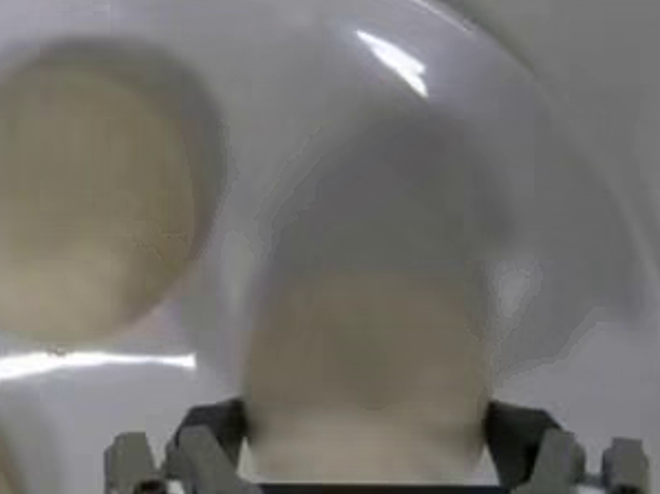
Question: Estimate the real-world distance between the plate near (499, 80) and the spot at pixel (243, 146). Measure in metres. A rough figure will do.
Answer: About 0.09 m

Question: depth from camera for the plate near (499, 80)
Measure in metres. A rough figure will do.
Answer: About 0.23 m

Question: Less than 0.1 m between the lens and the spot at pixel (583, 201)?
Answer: No

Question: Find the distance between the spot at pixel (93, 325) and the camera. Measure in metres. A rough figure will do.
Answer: About 0.23 m

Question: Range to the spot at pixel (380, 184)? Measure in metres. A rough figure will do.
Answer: About 0.24 m

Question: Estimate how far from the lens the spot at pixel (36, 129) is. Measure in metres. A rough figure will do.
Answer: About 0.22 m

